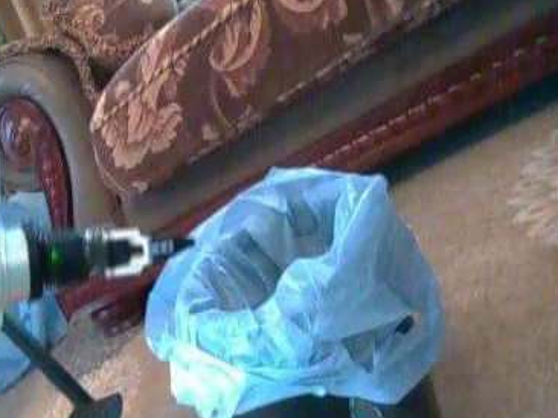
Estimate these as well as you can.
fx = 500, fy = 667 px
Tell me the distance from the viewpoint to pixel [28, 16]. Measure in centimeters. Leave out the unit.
250.5
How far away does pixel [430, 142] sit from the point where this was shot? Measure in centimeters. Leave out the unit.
126.2
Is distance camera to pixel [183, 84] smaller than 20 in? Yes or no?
no
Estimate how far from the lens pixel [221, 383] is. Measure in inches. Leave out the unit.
17.8
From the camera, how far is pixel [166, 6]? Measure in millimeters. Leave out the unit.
1270
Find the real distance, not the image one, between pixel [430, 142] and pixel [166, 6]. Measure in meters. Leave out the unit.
0.700
